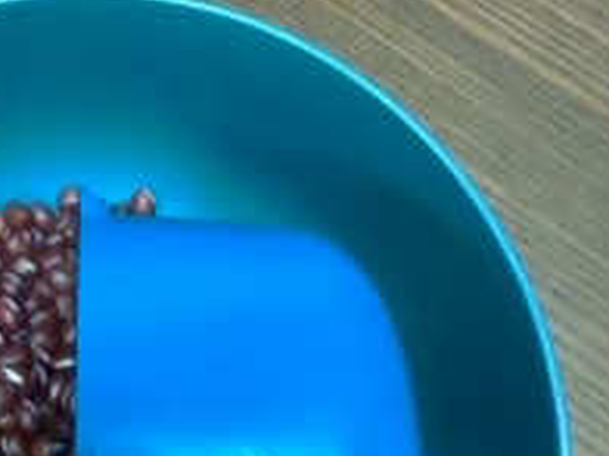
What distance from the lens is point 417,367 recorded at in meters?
0.222

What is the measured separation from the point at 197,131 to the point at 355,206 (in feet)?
0.130

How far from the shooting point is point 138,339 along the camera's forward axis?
12.3 cm

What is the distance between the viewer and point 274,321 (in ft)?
0.420

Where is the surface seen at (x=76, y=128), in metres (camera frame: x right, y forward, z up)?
(-0.053, 0.227, 0.023)

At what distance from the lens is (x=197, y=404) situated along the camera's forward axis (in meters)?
0.118

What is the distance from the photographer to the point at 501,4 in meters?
0.328

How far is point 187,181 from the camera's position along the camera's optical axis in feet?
0.793

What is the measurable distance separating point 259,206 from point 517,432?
0.265 feet

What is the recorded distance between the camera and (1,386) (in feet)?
0.683

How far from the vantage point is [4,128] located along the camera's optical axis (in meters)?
0.220

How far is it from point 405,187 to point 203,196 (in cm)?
6.0

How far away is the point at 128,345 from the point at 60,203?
12.2 centimetres

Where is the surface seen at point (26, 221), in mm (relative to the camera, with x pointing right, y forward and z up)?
(-66, 231, 1)

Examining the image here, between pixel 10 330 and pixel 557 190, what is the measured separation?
0.559 feet

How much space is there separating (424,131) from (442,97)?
0.415 ft

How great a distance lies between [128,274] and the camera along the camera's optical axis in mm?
129

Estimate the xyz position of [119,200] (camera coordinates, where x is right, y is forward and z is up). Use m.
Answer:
(-0.046, 0.244, 0.007)
